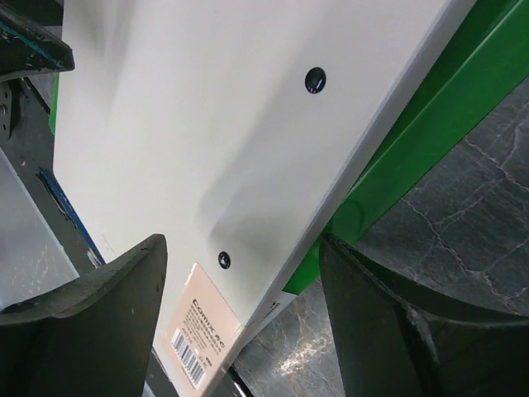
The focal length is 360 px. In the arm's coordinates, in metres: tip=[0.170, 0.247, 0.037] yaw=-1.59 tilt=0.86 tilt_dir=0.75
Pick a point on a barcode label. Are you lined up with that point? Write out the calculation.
Barcode label: pixel (185, 355)
Spot straight below the gripper: (251, 235)
Error right in the picture ≈ -0.046 m
Error up in the picture ≈ -0.088 m
Picture right, in the arm's axes = (cos(yaw), sin(yaw)) = (cos(-1.59), sin(-1.59)) = (-0.019, -1.000)
Picture up, in the arm's axes = (-sin(yaw), cos(yaw)) = (1.000, -0.019)
Move = error right × picture right + error up × picture up = -0.046 × (-0.019, -1.000) + (-0.088) × (1.000, -0.019) = (-0.087, 0.048) m
New position = tip + move = (0.170, 0.247) + (-0.087, 0.048) = (0.083, 0.295) m
Length of the move = √((-0.087)² + 0.048²) = 0.099 m
Lined up (within 0.02 m)? 0.099 ≥ 0.02, so no
